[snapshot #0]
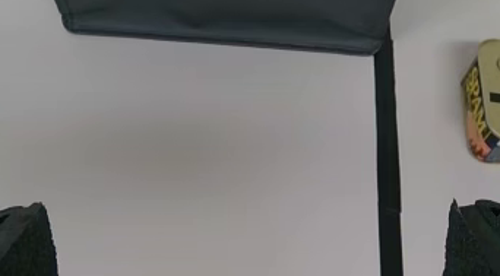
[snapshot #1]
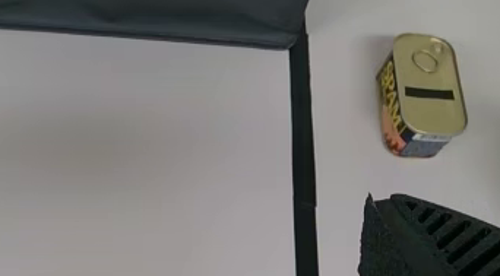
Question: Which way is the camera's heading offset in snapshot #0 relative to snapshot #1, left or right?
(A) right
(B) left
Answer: B

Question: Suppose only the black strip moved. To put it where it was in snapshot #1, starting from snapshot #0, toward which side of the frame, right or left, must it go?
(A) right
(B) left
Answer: B

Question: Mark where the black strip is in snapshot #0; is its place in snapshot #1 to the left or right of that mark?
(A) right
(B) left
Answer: B

